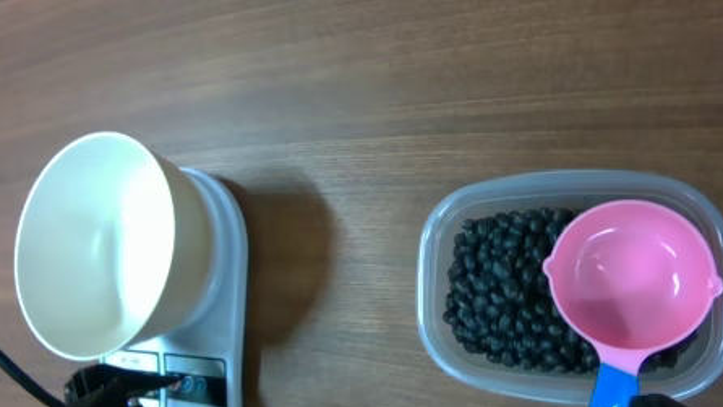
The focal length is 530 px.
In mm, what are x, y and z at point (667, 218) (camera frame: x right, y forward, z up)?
(147, 246, -7)

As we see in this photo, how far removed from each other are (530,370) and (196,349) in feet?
0.89

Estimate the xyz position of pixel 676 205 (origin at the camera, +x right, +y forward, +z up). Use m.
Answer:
(0.159, 0.257, -0.001)

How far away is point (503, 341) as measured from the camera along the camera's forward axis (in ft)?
0.96

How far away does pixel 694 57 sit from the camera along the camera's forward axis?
327 mm

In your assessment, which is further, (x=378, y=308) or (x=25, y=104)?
(x=25, y=104)

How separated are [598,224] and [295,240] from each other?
0.25 metres

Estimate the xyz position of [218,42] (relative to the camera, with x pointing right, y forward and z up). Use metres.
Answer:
(-0.136, 0.512, 0.152)

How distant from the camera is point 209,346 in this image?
1.392 feet

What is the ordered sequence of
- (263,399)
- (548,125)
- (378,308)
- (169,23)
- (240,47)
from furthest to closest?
(169,23)
(240,47)
(263,399)
(378,308)
(548,125)

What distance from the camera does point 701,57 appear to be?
326 mm

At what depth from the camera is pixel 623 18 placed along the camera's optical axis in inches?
13.83

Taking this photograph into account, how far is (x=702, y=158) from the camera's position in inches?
12.41

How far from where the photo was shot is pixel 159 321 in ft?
1.22

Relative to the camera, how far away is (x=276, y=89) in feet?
1.55

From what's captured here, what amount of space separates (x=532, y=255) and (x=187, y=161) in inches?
13.33

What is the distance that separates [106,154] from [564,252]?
34.6 cm

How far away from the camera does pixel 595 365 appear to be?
0.28 m

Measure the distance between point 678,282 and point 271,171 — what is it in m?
0.32

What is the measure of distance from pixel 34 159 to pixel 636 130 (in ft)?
2.00

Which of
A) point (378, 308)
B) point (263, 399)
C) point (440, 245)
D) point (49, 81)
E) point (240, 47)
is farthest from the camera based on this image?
point (49, 81)

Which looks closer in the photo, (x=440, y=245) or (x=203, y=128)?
(x=440, y=245)

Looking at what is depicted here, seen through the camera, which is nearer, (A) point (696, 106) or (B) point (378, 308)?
(A) point (696, 106)
